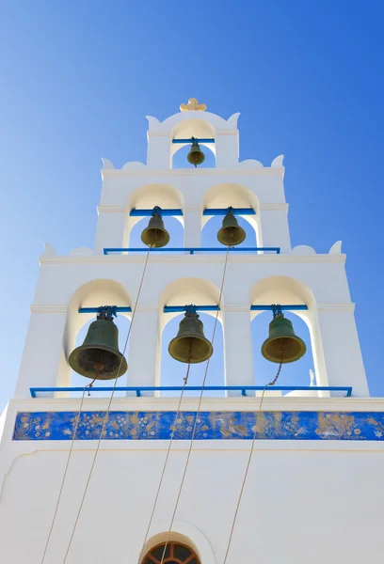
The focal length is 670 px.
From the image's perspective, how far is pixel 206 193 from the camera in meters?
9.98

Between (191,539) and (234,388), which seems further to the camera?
(234,388)

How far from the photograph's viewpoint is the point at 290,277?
8477 mm

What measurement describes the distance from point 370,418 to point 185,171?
193 inches

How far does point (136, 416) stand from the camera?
7.00 m

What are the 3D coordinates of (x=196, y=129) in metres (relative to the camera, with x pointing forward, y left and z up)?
(11.60, -0.07, 2.64)

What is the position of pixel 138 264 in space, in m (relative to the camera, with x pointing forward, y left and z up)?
(8.60, 0.68, 0.22)

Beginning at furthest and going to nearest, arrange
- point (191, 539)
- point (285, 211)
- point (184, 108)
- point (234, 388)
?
point (184, 108), point (285, 211), point (234, 388), point (191, 539)

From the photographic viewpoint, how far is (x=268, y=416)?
7.02 metres

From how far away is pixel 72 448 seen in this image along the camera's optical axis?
22.2ft

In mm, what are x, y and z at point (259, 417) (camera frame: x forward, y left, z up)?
(6996, -702, -1418)

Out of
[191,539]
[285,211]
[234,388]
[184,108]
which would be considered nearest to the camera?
[191,539]

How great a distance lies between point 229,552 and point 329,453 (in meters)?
1.45

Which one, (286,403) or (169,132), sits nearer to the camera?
(286,403)

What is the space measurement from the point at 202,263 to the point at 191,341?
1.64 meters

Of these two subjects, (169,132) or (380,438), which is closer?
(380,438)

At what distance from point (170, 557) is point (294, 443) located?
165cm

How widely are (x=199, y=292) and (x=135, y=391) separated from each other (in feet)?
6.01

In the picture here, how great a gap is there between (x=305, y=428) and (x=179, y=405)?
133 centimetres

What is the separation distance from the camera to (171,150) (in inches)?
443

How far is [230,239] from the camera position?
8938 mm

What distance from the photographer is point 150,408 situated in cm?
704

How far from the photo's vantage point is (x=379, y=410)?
7051 mm
